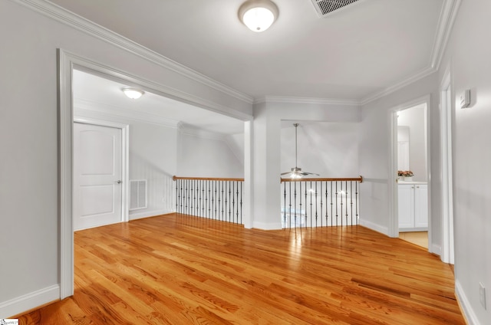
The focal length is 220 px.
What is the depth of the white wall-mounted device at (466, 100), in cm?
148.7
